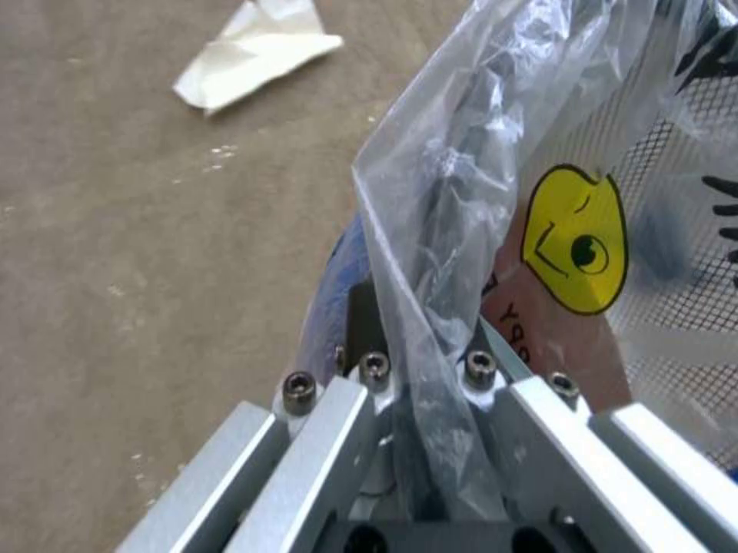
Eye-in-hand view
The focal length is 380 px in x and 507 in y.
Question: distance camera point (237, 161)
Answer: 52.7 cm

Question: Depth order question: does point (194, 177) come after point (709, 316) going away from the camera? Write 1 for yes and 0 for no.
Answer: 1

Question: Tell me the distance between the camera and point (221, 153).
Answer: 52.6 cm

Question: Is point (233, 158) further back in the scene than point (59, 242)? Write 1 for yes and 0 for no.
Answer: 1

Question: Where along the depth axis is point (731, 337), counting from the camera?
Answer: 16.6 cm

